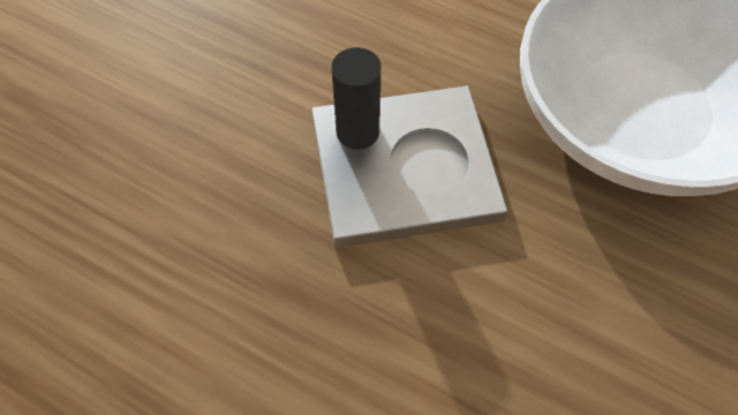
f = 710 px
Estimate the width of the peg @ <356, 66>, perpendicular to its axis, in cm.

2.0 centimeters

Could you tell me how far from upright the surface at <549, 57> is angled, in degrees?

56°

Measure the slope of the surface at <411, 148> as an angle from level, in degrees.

0°

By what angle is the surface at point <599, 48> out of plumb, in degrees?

68°

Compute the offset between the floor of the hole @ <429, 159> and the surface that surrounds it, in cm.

0.4 centimeters

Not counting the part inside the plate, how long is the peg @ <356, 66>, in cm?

4.4 centimeters

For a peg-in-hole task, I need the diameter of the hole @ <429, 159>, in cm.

3.4 centimeters

